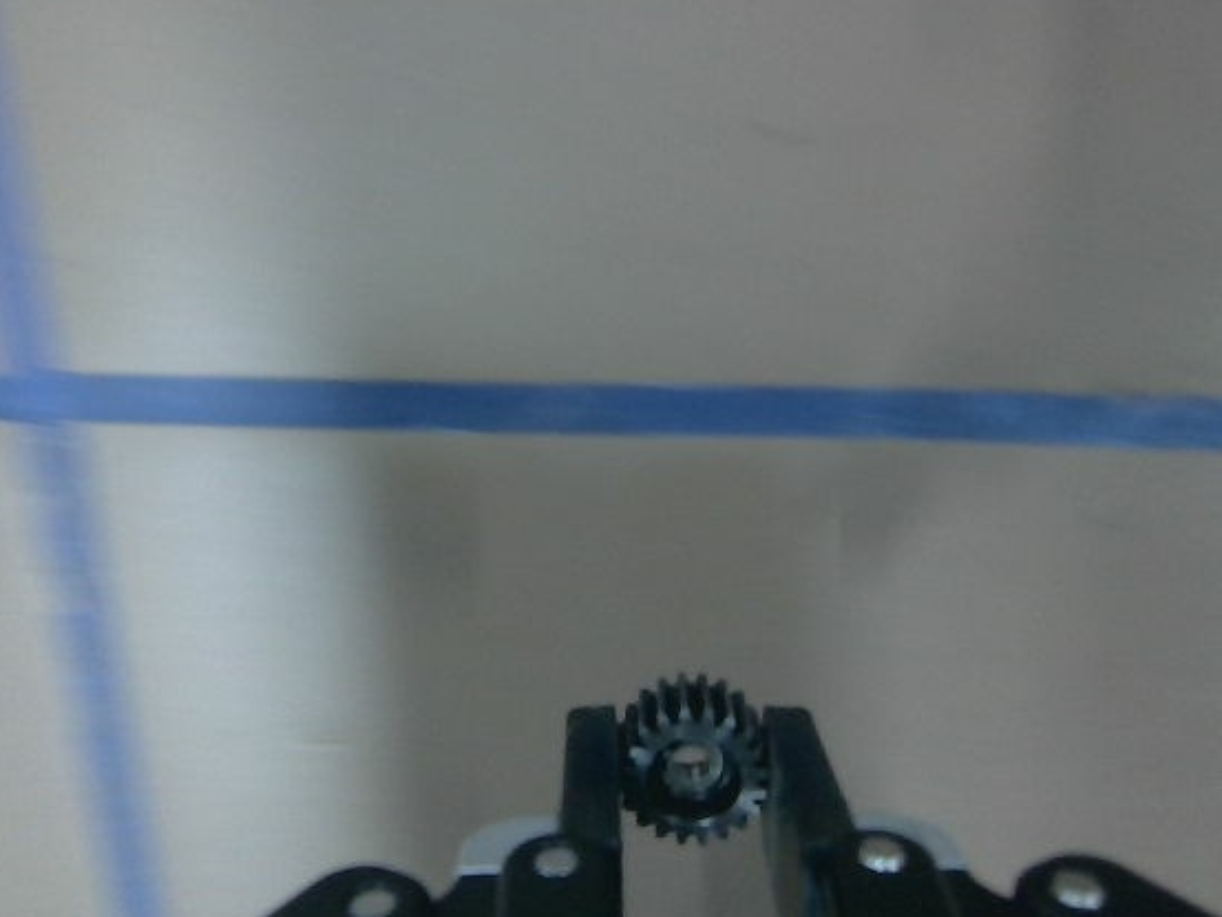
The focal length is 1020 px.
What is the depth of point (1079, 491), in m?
0.20
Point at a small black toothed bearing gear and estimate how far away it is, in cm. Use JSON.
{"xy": [694, 743], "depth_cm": 14.4}
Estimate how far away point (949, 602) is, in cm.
20.9
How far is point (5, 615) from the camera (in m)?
0.23
